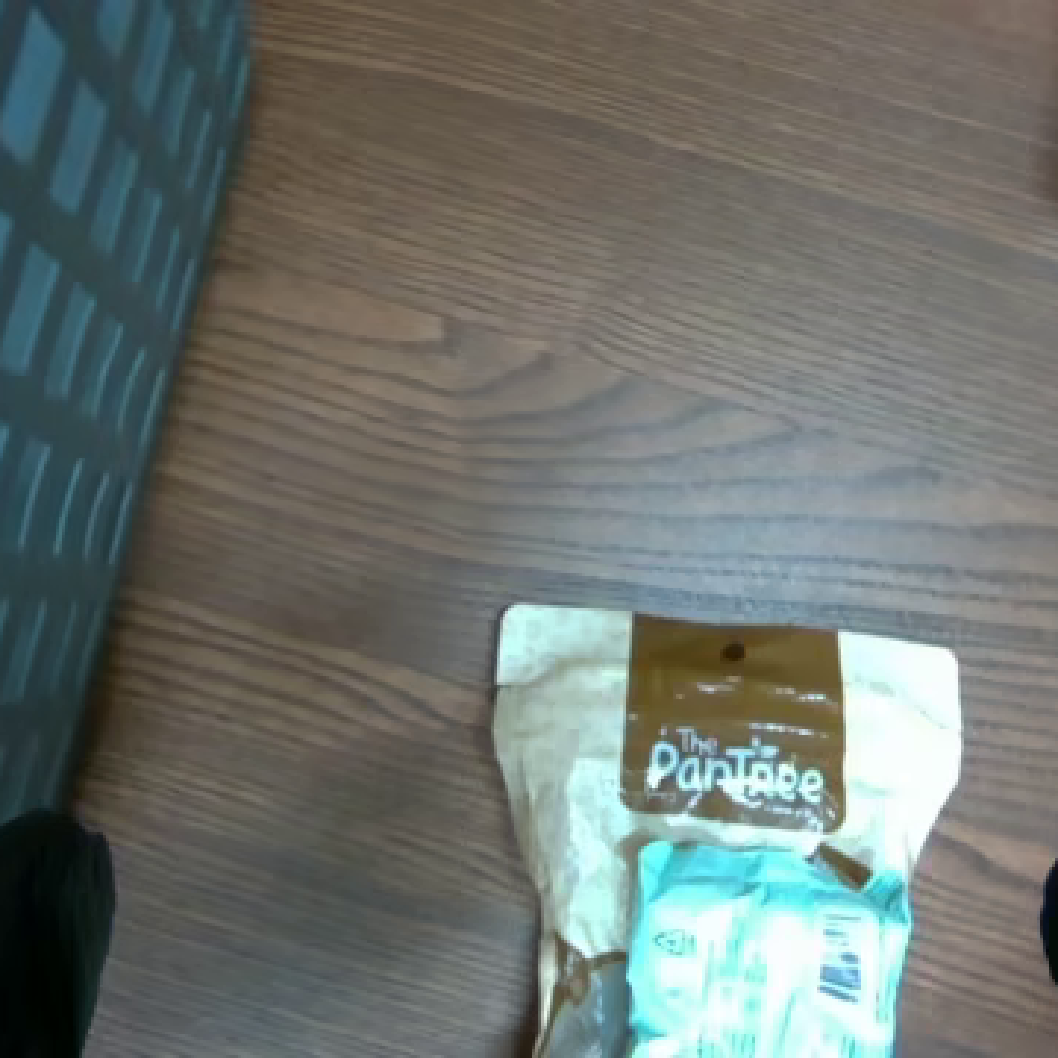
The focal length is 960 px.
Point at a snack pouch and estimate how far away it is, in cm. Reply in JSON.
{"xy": [727, 759], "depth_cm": 29.6}
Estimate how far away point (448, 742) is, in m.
0.329
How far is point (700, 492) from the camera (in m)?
0.343
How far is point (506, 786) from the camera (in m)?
0.328
